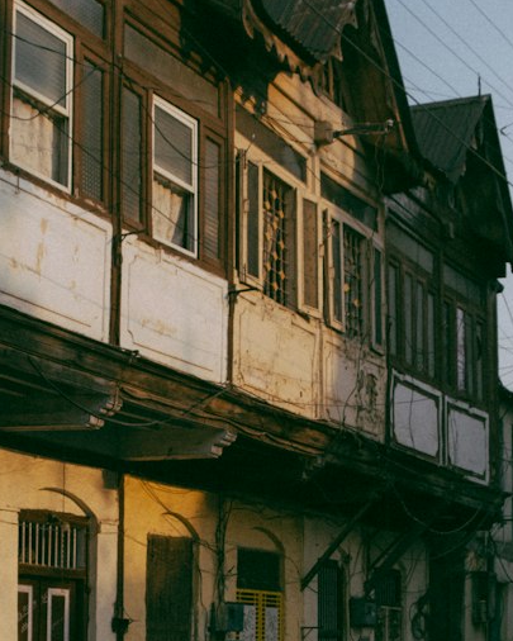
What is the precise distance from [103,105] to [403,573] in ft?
38.4

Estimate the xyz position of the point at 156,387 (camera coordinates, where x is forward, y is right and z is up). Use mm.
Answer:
(13989, -896, -595)

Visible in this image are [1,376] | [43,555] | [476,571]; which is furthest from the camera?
[476,571]

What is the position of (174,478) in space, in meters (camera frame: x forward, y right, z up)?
(16.54, -0.87, -1.67)

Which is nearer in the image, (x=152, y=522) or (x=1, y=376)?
(x=1, y=376)

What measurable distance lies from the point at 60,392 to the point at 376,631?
11.4 m

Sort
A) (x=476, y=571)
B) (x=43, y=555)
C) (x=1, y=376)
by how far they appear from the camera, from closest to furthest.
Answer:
1. (x=1, y=376)
2. (x=43, y=555)
3. (x=476, y=571)

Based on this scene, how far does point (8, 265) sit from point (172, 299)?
2.89 meters

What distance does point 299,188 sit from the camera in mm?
18304

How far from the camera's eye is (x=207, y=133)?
15.9m

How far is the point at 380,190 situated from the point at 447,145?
12.3ft

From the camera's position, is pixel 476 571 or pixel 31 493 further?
pixel 476 571

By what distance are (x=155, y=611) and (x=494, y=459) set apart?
10.1 metres

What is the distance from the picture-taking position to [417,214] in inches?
882

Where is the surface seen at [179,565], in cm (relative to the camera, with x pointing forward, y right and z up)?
(1684, -83, -264)

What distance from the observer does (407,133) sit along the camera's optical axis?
2033 centimetres

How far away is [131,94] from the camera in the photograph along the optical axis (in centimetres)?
1437

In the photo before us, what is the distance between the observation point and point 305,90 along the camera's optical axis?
18.4 metres

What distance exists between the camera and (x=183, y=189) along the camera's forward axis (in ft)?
50.3

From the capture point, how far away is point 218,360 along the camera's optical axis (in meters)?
15.3

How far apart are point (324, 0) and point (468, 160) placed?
556cm

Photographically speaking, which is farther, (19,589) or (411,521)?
(411,521)

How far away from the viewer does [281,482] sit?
18.3 metres
